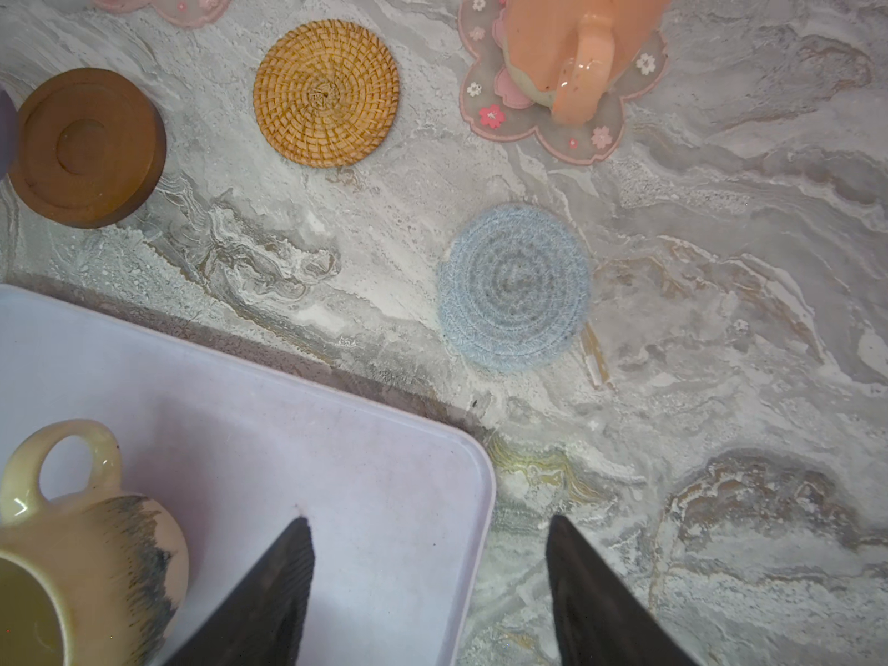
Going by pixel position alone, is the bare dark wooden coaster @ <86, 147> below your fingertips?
No.

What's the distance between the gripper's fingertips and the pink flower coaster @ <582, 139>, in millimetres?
273 millimetres, roughly.

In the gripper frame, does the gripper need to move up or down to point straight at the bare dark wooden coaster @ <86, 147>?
Move the gripper up.

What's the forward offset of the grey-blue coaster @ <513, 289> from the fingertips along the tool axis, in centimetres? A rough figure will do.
The grey-blue coaster @ <513, 289>: 18 centimetres.

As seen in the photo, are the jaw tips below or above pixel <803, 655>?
In the photo, the jaw tips are above pixel <803, 655>.

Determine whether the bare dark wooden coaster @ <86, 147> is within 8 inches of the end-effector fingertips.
no

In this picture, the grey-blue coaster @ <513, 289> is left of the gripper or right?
Right, no doubt.

